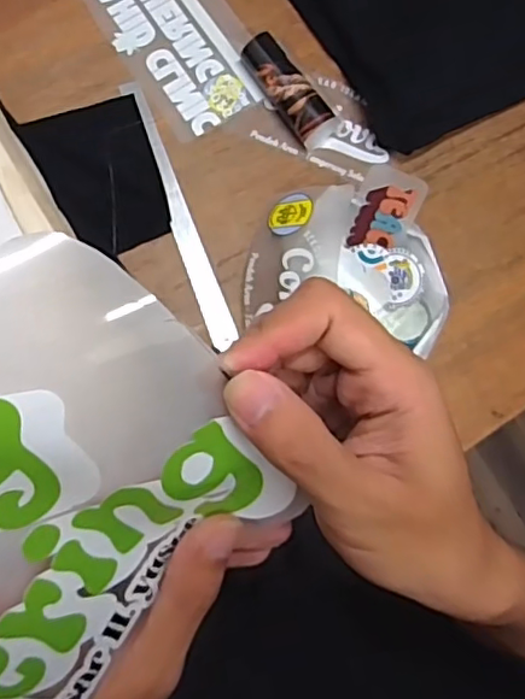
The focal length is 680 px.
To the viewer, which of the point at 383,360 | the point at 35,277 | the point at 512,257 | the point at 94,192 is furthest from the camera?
the point at 512,257

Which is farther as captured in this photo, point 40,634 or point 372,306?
point 372,306

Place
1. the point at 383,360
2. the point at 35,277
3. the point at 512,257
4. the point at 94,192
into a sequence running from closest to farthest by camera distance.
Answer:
the point at 35,277 → the point at 383,360 → the point at 94,192 → the point at 512,257

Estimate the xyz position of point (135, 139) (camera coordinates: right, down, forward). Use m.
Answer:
(-0.145, -0.241, 0.738)

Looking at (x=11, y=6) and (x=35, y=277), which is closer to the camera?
(x=35, y=277)

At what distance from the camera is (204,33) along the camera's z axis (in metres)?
0.760

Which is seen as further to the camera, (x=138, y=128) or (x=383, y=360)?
(x=138, y=128)

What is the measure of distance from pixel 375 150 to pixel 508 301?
22.7 centimetres

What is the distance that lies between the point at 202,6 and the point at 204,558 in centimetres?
71.2

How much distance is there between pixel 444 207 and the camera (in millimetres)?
789

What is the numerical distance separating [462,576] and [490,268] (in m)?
0.593

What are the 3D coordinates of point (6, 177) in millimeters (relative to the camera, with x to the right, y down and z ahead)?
(-219, -147, 547)

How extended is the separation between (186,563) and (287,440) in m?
0.071

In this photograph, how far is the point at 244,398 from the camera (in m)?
0.209

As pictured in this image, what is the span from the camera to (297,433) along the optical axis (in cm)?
21.0

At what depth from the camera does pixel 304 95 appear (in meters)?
0.735

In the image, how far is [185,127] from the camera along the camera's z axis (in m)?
0.751

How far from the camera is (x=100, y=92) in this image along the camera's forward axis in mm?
738

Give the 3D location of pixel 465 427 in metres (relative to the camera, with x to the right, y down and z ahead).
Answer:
(0.216, 0.079, 0.773)

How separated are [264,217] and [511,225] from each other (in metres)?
0.285

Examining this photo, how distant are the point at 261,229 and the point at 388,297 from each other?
0.155 meters

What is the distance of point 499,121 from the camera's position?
2.636 feet

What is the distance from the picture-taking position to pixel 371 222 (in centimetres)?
72.6
